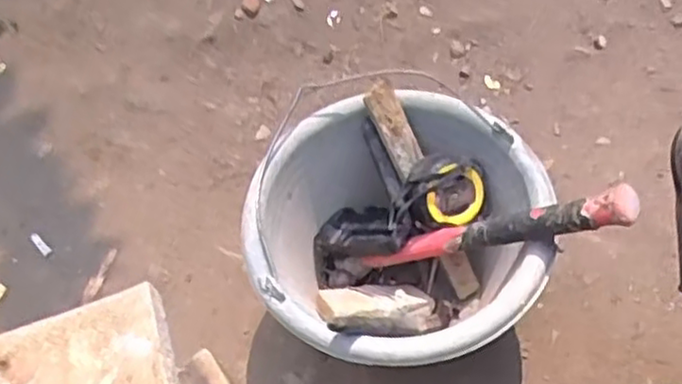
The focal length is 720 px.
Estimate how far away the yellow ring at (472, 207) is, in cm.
65.2
